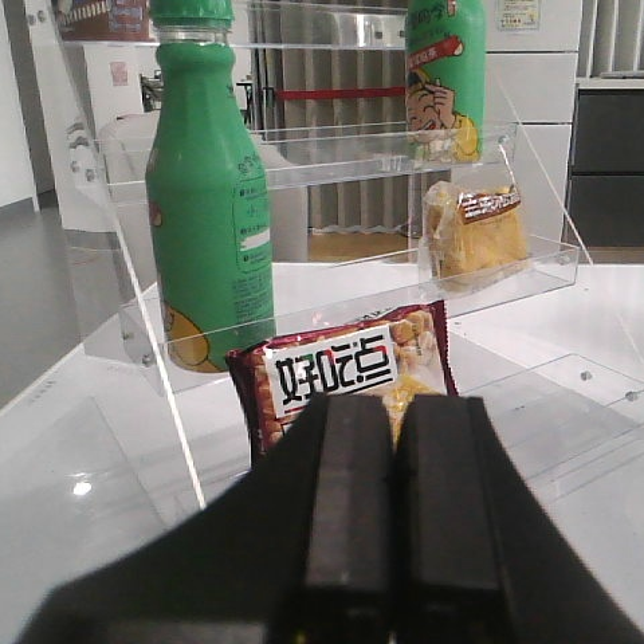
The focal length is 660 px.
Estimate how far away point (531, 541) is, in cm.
7.8
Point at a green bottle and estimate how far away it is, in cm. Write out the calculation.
Location: (207, 195)
Endpoints: (146, 189), (264, 177)
Apparent size = √((264 − 146)² + (189 − 177)²) = 119 px
Physical size ≈ 6.3 cm
Distance from the camera = focal length × physical size ÷ apparent size = 660 × 6.3 ÷ 119 = 34.9 cm
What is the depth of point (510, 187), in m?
0.500
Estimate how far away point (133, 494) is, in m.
0.443
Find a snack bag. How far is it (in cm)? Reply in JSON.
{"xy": [389, 356], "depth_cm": 39.2}
